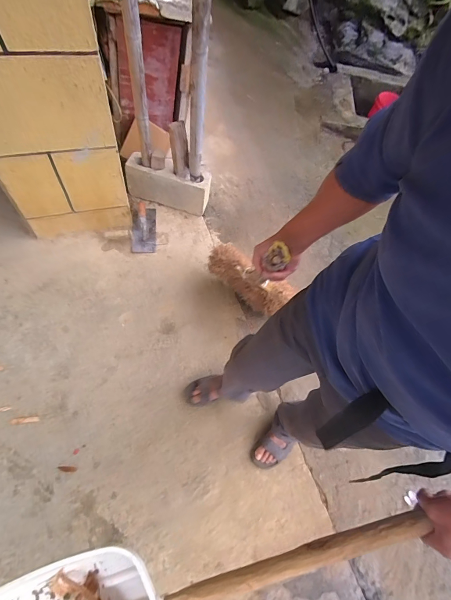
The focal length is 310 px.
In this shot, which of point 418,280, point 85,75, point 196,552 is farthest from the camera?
point 196,552

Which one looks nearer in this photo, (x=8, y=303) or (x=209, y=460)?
(x=209, y=460)

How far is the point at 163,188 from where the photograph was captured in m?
1.515

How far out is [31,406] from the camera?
113.1 centimetres

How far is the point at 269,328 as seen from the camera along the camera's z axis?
2.172 ft

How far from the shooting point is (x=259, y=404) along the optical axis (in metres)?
1.226

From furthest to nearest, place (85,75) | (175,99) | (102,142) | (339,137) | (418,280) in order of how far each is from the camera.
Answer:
(339,137)
(175,99)
(102,142)
(85,75)
(418,280)

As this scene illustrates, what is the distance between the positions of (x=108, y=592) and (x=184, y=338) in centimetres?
78.9

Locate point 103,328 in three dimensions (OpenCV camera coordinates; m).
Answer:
(-0.501, 0.118, 1.292)

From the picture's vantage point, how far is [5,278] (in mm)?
1336

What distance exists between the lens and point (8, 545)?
95.1 cm

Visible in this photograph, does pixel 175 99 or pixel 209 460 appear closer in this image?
pixel 209 460

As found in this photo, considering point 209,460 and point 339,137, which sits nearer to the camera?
point 209,460

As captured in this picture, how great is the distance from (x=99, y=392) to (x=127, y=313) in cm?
33.2

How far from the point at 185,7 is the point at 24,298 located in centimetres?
129.5

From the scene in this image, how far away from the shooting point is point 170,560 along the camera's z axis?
98.1 cm

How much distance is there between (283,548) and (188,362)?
696 millimetres

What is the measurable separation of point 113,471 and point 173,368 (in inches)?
15.67

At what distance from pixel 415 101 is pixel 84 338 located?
128.5 centimetres

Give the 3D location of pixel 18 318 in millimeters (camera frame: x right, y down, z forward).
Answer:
(-830, 73, 1261)

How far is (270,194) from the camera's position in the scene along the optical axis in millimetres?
1845

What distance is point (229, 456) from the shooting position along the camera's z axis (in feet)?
3.722

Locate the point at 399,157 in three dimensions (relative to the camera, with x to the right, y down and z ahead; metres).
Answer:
(0.168, -0.137, 0.302)
